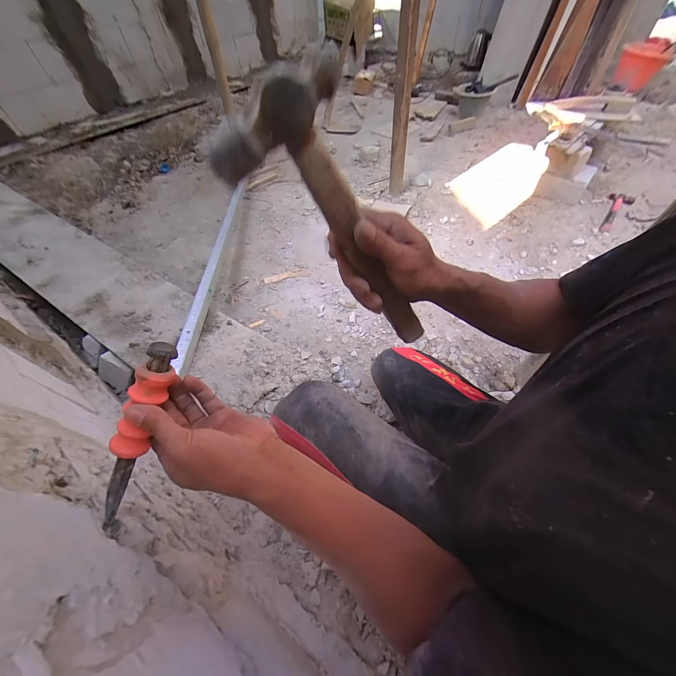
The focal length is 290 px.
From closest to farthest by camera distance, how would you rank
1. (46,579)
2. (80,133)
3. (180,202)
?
1. (46,579)
2. (180,202)
3. (80,133)

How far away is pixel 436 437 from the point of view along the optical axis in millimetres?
521

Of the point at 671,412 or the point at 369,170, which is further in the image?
the point at 369,170

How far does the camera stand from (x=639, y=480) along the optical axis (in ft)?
0.46

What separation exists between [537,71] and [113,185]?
8.439ft

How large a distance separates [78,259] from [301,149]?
133.1 centimetres

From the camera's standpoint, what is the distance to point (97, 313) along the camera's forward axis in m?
0.91

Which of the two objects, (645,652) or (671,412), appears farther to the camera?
(671,412)

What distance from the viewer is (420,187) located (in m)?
1.43

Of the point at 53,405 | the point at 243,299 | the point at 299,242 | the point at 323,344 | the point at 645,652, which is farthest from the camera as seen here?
the point at 299,242

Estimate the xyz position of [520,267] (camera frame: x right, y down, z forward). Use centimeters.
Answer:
(70.0, -27.1, 110.8)

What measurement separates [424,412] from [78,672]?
0.51 m

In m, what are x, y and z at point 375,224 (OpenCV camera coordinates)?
(0.033, -0.099, 0.254)

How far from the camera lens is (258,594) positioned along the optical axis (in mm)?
466

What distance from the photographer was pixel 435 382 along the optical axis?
0.59 m

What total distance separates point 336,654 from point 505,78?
2.59 m

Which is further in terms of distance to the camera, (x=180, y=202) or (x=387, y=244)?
(x=180, y=202)

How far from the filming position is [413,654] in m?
0.23

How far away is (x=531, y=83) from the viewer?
1749 mm

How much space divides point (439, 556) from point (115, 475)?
322mm

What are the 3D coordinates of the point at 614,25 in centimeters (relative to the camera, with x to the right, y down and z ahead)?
(150.3, -170.0, 157.4)

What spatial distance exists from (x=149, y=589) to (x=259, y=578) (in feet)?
1.01

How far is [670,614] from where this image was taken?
0.12 meters
